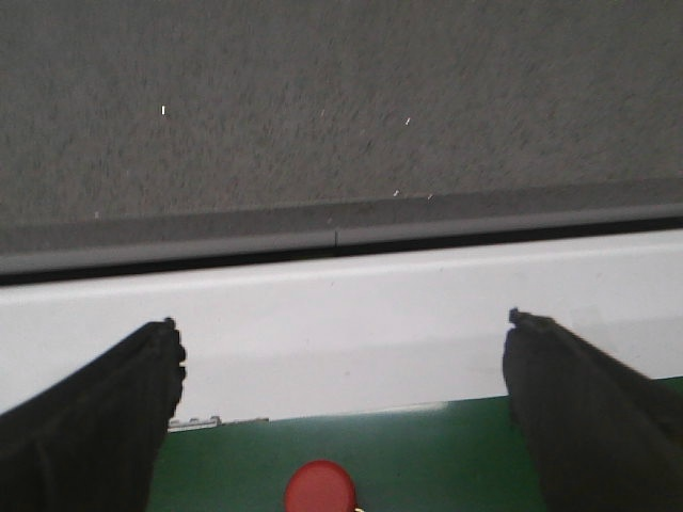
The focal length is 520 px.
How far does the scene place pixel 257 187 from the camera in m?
0.456

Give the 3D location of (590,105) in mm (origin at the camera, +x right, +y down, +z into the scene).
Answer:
(241, -124, 512)

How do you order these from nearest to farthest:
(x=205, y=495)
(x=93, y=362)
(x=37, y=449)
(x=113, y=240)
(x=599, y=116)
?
(x=37, y=449)
(x=93, y=362)
(x=205, y=495)
(x=113, y=240)
(x=599, y=116)

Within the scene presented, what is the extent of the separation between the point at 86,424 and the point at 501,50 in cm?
57.0

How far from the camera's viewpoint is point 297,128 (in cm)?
49.6

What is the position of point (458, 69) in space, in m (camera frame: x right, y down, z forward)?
(0.120, -0.168, 0.542)

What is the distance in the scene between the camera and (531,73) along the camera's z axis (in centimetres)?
53.9

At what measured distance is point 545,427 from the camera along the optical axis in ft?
0.324

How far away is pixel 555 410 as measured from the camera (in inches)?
3.74

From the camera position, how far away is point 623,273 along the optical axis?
0.512 meters

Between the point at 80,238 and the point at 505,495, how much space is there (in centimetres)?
38.7

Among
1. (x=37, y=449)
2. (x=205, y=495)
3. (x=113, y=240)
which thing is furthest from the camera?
(x=113, y=240)

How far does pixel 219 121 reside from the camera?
0.501m

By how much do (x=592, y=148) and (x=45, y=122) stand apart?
0.510 m

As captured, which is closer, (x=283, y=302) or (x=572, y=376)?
(x=572, y=376)

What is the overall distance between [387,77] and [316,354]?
28.5 centimetres

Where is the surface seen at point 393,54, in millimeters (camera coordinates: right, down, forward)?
(54, -188, 557)

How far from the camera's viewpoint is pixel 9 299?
50.2cm

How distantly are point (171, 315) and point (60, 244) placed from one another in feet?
0.372

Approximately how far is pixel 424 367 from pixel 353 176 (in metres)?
0.177

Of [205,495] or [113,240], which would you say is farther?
[113,240]

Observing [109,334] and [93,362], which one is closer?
[93,362]

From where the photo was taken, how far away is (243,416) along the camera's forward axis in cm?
42.7
